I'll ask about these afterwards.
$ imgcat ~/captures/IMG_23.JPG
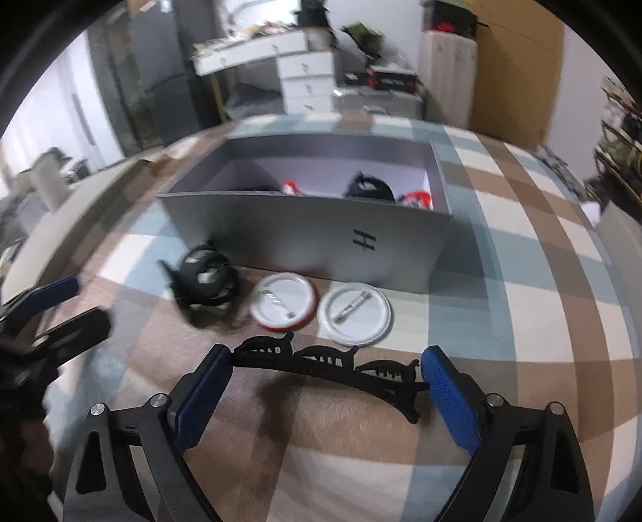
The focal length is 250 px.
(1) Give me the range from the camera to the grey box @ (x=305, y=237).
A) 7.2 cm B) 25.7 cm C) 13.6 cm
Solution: C
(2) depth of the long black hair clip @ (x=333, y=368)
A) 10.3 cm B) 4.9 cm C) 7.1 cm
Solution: A
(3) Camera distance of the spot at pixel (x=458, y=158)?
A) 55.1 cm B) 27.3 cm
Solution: B
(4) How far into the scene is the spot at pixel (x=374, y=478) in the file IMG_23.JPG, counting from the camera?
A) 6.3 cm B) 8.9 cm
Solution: B
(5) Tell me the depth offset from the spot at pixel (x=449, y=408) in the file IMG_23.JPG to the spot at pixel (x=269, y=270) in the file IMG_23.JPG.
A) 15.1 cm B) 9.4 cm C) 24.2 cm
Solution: B
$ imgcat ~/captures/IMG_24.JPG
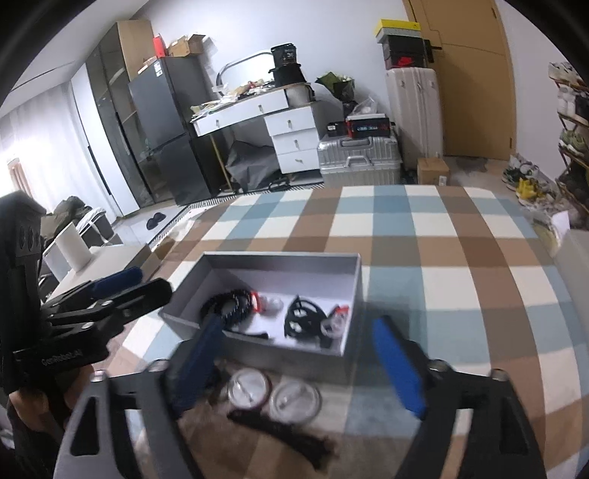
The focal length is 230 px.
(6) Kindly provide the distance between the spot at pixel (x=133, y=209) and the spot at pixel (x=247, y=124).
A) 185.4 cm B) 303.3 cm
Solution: A
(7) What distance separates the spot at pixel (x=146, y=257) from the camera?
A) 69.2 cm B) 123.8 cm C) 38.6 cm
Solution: C
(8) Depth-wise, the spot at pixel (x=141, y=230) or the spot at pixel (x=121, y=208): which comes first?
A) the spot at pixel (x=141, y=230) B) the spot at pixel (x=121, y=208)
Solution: A
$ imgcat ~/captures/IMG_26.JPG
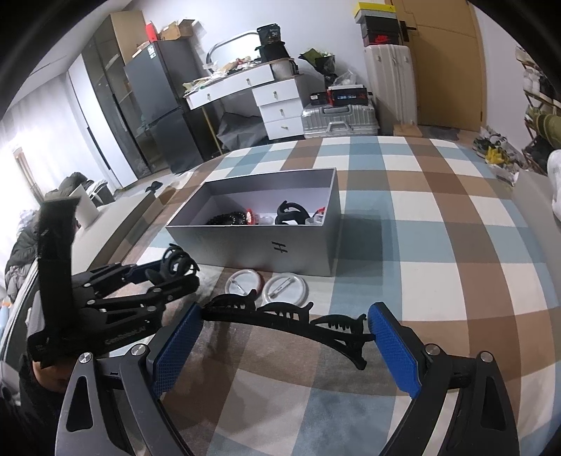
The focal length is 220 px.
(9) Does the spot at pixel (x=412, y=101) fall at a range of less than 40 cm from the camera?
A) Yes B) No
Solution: B
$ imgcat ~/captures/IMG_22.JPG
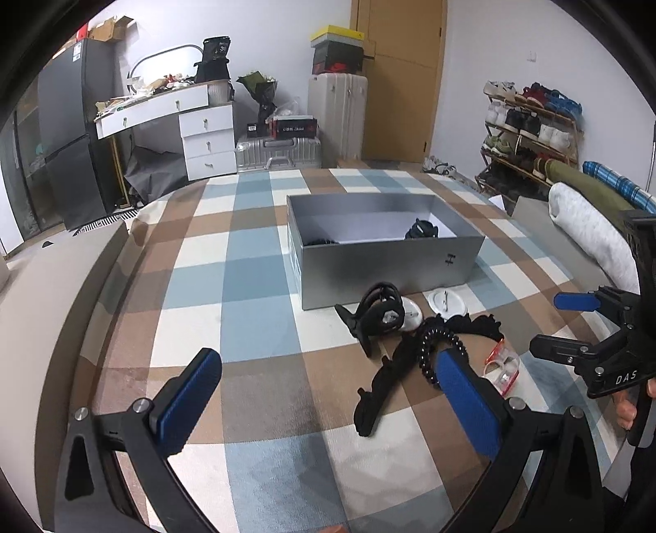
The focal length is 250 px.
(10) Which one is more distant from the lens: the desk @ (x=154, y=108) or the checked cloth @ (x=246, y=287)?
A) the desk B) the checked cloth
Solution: A
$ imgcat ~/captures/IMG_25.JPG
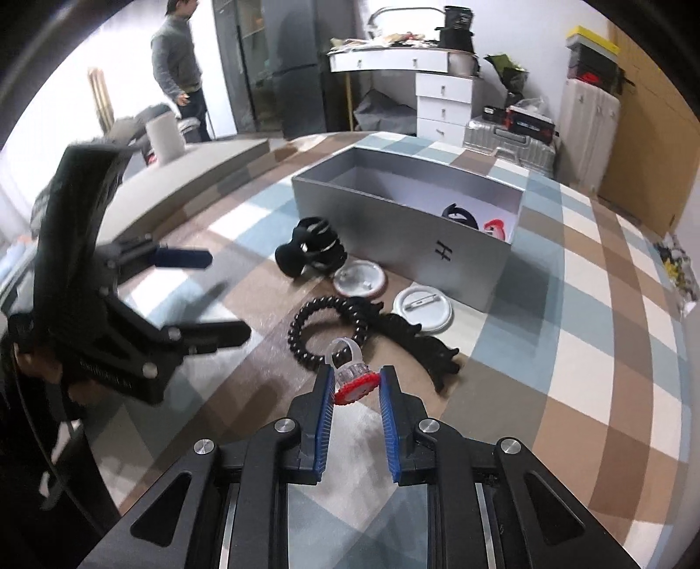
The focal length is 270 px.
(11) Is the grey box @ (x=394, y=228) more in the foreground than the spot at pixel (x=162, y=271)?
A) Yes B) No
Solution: A
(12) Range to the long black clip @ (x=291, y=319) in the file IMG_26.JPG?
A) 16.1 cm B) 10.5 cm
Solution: B
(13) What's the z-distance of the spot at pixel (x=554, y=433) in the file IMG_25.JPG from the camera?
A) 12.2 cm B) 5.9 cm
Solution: A
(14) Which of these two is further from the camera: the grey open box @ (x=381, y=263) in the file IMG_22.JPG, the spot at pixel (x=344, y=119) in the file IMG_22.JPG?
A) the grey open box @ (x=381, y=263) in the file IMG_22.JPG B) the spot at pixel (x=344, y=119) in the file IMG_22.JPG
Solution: B
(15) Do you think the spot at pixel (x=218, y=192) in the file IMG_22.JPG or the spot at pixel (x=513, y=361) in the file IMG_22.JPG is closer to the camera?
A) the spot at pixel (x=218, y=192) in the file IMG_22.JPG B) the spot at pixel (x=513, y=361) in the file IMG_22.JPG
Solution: B
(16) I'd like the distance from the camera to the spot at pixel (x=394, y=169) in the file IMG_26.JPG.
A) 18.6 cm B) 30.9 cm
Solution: B
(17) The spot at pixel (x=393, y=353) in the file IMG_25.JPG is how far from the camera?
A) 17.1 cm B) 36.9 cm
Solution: A
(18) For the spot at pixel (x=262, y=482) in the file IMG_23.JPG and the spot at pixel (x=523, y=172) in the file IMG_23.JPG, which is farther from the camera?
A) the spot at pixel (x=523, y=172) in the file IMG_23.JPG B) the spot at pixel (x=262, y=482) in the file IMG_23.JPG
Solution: A
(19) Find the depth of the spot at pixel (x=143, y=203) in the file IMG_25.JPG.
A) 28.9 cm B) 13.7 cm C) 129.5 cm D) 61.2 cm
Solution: A
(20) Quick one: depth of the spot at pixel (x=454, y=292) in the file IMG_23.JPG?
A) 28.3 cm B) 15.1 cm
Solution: B
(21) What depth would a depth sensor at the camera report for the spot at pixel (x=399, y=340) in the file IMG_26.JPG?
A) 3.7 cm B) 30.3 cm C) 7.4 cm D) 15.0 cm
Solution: C
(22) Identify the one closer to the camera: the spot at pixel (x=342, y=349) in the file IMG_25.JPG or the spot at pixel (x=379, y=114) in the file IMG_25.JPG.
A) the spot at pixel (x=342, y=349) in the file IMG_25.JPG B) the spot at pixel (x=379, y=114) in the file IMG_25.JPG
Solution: A
